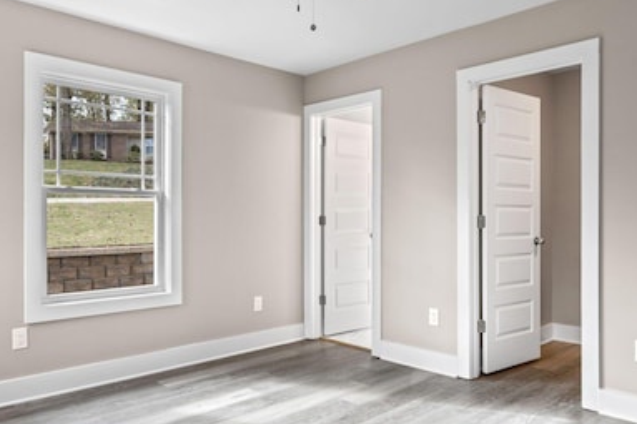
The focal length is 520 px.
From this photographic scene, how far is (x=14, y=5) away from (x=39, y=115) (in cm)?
69

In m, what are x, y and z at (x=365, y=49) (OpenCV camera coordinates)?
(0.38, -1.32, 4.27)

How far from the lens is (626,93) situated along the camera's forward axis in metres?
3.04

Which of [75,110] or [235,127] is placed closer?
[75,110]

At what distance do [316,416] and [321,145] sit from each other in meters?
2.69

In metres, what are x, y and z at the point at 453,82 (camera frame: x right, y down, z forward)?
(1.00, -0.96, 3.89)

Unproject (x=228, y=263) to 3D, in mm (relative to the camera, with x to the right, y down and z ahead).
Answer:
(-768, 443, 4425)

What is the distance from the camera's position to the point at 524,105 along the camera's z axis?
4.15 metres

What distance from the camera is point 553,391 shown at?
349 cm

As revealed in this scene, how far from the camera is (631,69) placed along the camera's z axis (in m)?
3.03

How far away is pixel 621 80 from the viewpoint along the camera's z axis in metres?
3.06

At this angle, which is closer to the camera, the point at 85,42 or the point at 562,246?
the point at 85,42

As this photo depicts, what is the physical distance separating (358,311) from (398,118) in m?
2.12

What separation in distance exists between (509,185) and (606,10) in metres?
1.35

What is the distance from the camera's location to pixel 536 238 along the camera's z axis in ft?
14.0

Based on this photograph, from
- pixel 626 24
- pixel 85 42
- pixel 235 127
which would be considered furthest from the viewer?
pixel 235 127

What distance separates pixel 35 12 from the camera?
3.37 metres

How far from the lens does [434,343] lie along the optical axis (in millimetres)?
3991

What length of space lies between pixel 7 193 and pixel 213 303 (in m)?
1.74

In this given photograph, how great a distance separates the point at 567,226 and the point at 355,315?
2204 mm

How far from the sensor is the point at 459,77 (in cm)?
384

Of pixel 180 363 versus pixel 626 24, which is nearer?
pixel 626 24

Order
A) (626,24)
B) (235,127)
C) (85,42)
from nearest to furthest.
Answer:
(626,24) → (85,42) → (235,127)
